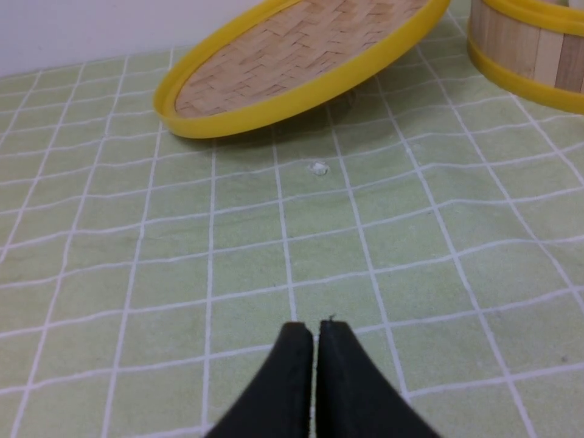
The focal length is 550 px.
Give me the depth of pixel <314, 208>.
~36.5 cm
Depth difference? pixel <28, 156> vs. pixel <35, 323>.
~14.5 cm
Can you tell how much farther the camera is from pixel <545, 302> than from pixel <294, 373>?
~18.9 cm
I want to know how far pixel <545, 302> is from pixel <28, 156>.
~41.0 cm
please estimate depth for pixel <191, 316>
~31.1 cm
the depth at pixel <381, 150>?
~40.1 cm
